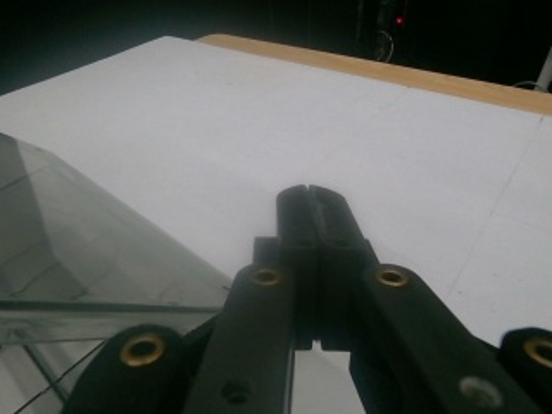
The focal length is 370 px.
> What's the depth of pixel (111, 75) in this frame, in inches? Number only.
17.9
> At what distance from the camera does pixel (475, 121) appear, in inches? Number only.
12.6
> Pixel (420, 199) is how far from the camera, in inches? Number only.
9.7
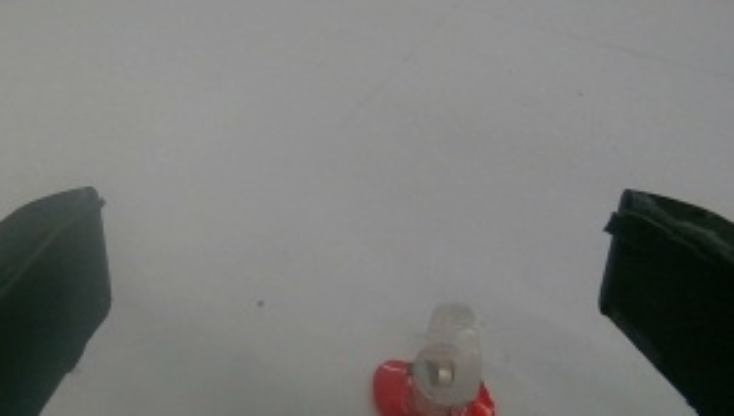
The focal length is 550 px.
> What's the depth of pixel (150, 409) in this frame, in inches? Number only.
4.7
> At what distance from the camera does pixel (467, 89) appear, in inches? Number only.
9.4
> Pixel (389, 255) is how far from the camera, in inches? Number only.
6.4
